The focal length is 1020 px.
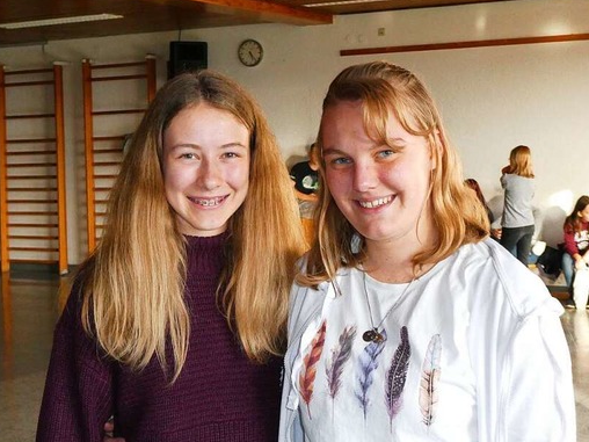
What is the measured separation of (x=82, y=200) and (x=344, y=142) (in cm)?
1202

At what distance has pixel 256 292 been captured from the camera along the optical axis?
6.05 ft

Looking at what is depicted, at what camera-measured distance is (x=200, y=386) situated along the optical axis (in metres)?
1.80

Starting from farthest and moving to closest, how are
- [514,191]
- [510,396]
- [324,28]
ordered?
[324,28], [514,191], [510,396]

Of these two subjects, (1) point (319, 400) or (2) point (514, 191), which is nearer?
(1) point (319, 400)

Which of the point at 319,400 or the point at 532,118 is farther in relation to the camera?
the point at 532,118

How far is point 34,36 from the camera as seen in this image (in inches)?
504

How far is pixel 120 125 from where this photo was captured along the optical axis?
12993mm

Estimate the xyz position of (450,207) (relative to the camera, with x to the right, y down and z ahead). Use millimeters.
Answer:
(251, -22, 1643)

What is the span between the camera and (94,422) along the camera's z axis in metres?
1.79

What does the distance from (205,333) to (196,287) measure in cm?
9

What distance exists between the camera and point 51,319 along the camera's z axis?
900cm

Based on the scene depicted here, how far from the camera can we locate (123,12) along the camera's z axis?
1079cm

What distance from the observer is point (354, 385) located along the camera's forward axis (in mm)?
1595

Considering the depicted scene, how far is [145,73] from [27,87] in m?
1.90

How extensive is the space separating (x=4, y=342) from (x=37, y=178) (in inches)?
239

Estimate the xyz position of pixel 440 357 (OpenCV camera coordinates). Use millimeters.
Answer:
(219, 206, 1541)

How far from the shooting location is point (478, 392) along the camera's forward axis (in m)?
1.51

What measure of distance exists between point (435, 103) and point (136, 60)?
11.5 m

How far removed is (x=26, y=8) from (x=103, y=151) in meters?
3.06

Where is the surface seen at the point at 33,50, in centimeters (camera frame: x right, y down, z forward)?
(-344, -225, 1341)

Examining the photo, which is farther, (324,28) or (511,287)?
(324,28)

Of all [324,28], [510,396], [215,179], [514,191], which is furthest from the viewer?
[324,28]
